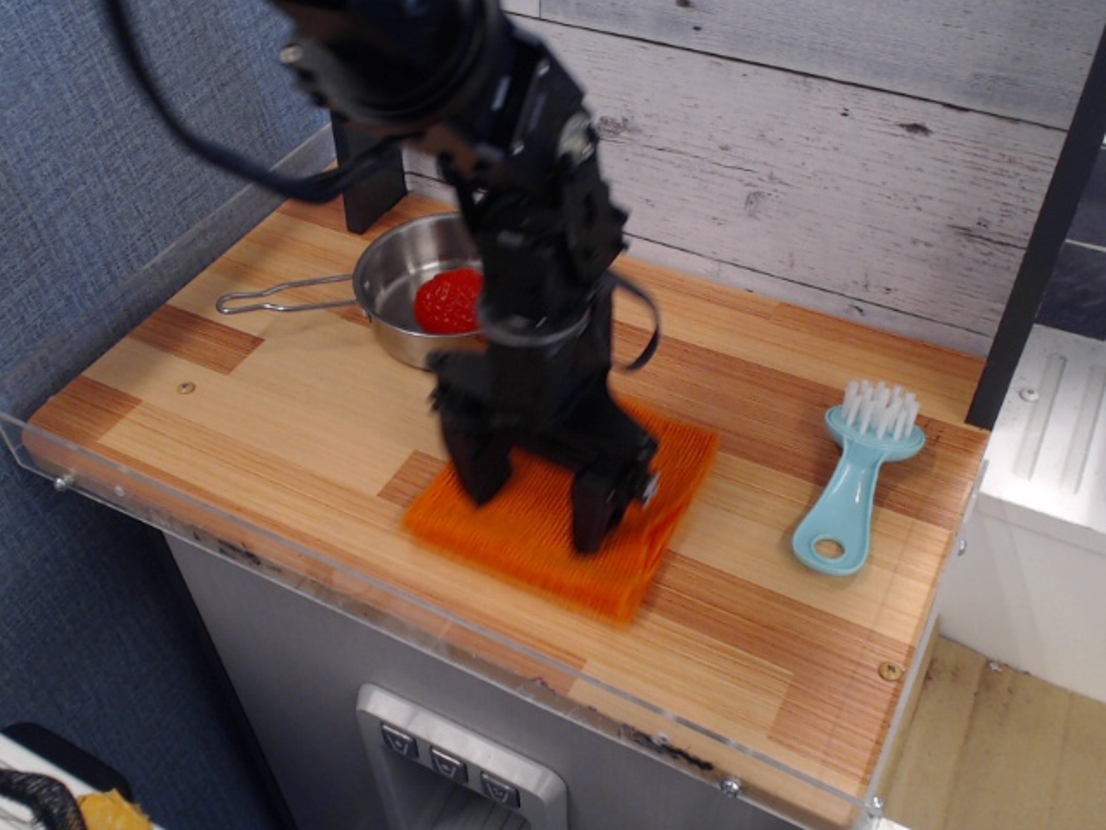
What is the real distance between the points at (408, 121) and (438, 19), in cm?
2.5
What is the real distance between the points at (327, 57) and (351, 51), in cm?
1.3
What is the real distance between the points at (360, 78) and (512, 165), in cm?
5.5
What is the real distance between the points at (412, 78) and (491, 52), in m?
0.020
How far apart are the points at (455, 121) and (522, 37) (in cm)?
3.3
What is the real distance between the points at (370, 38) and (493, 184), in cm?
10.0
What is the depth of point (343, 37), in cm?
23.3
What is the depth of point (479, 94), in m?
0.273
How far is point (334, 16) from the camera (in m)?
0.220
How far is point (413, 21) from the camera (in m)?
0.232
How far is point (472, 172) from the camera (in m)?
0.317
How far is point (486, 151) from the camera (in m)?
0.283
